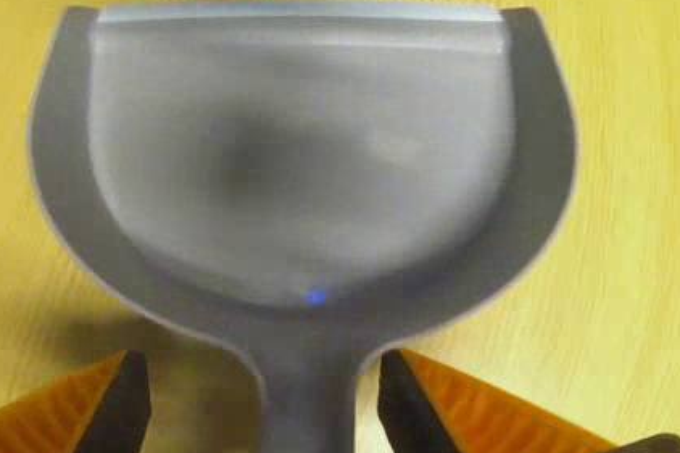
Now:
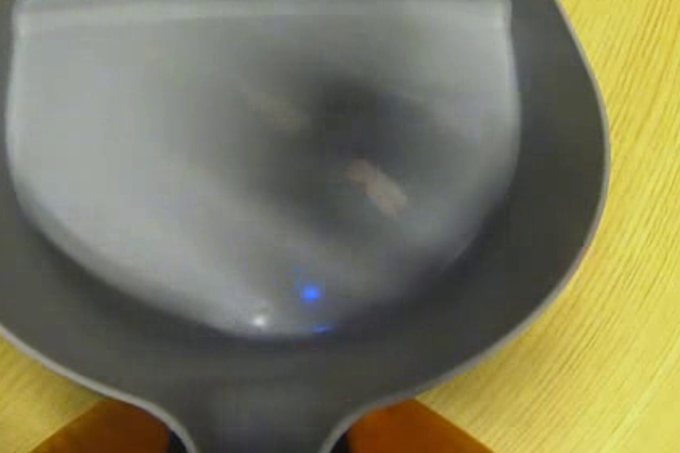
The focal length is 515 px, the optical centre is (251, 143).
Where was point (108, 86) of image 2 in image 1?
[395, 107]
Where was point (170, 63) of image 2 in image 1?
[427, 76]
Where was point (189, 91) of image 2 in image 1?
[451, 92]
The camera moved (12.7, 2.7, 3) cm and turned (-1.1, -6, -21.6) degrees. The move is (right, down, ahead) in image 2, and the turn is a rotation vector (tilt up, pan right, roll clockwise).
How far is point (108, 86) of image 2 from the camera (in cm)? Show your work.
Same point in image 1: (395, 107)
Lens distortion: too large to triangulate
Estimated depth ~ 16.2 cm
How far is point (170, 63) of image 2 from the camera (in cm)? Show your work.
Same point in image 1: (427, 76)
Lens distortion: too large to triangulate
Estimated depth ~ 16.3 cm
